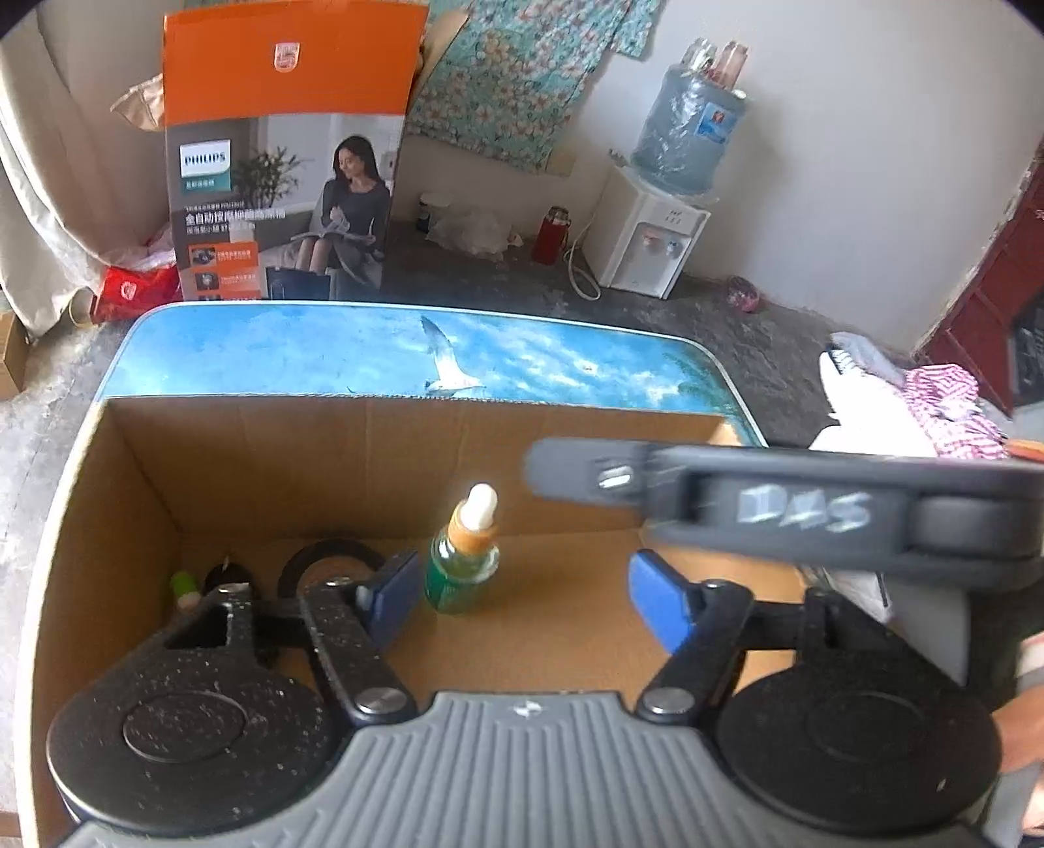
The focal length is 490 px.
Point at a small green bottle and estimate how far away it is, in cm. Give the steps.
Location: (462, 560)
Edges: (432, 542), (498, 555)
Span in pixels = √((498 - 432)² + (555 - 542)²) = 67 px
Actual span ≈ 3.4 cm
Depth = focal length · actual span / span in pixels = 490 · 3.4 / 67 = 24.9 cm
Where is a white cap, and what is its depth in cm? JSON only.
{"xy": [476, 513], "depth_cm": 20.9}
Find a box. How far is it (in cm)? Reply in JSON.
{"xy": [284, 101], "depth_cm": 59.7}
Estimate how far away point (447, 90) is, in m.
1.169
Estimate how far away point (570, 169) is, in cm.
143.9
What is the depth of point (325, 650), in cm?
7.2
